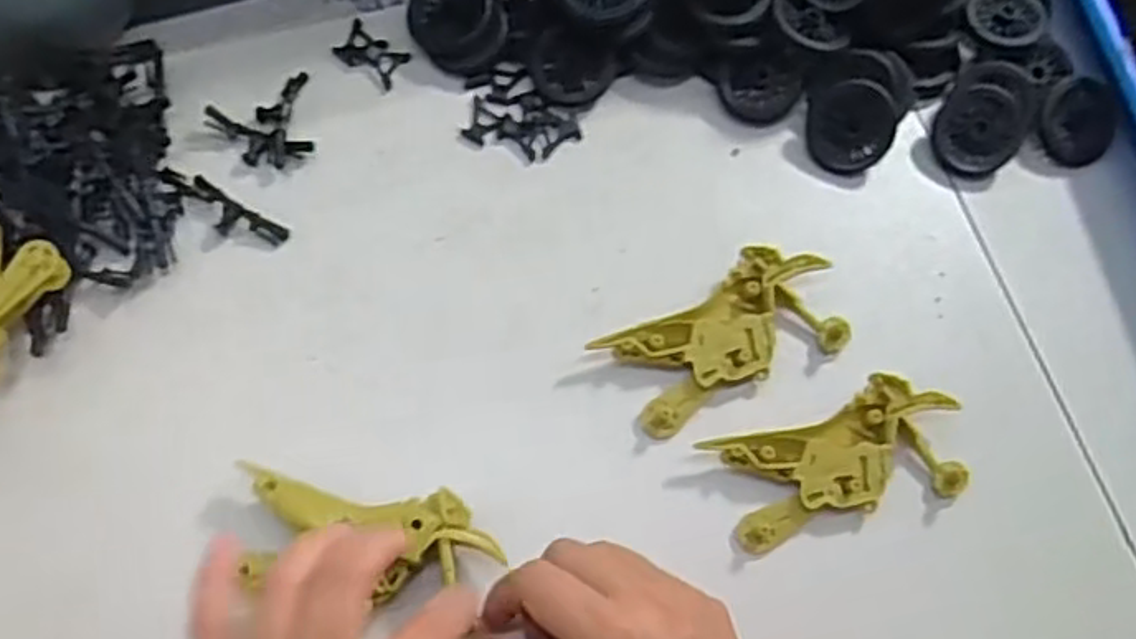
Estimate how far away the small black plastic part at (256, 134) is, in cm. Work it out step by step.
Endpoints: (205, 118), (309, 79)
Real size ~ 4.8 cm
Size in pixels = sqrt((309 - 205)**2 + (118 - 79)**2) = 111 px
Focal length ~ 950 px
Distance from the camera = focal length * real size / size in pixels = 950 * 4.8 / 111 = 41.1 cm
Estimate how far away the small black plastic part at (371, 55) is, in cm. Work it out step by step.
Endpoints: (333, 46), (392, 88)
Real size ~ 3.3 cm
Size in pixels = sqrt((392 - 333)**2 + (88 - 46)**2) = 72 px
Distance from the camera = focal length * real size / size in pixels = 950 * 3.3 / 72 = 43.5 cm
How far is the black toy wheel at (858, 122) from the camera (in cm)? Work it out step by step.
Endpoints: (854, 78), (853, 176)
Real size ~ 4.4 cm
Size in pixels = sqrt((854 - 853)**2 + (176 - 78)**2) = 98 px
Distance from the camera = focal length * real size / size in pixels = 950 * 4.4 / 98 = 42.7 cm
